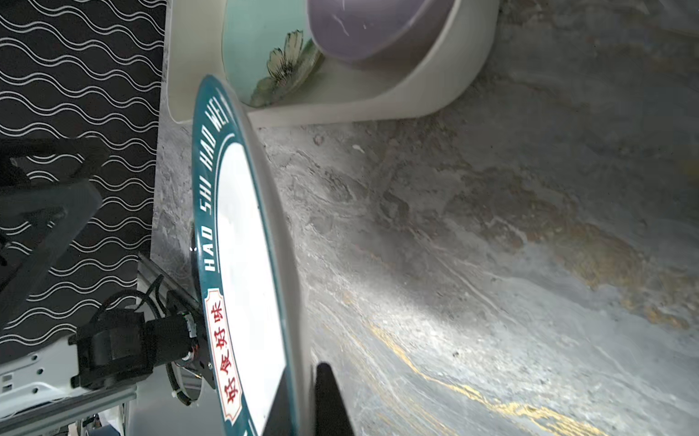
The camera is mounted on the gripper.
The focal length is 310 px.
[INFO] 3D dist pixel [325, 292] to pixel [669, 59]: 25.9 centimeters
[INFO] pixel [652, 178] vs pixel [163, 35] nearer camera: pixel [652, 178]
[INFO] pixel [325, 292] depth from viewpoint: 30.0 centimeters
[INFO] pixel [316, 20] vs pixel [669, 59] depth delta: 5.3 centimeters
